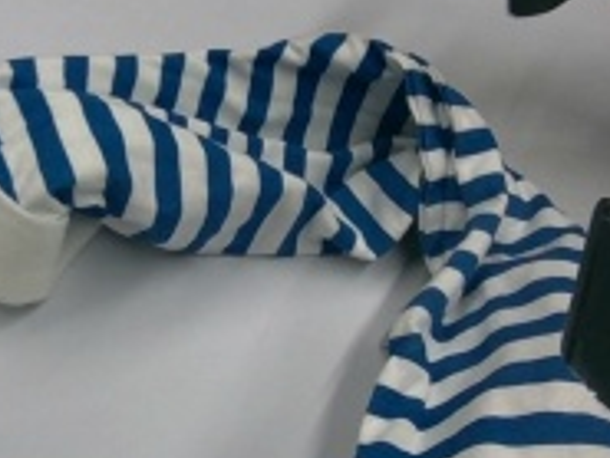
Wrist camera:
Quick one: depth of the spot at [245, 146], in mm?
287mm.
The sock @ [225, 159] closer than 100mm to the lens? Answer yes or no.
No.
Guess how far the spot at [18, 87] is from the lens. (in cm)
22.3cm.
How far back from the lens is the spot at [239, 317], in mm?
242mm.
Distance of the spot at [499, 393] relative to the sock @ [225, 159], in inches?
4.3in.
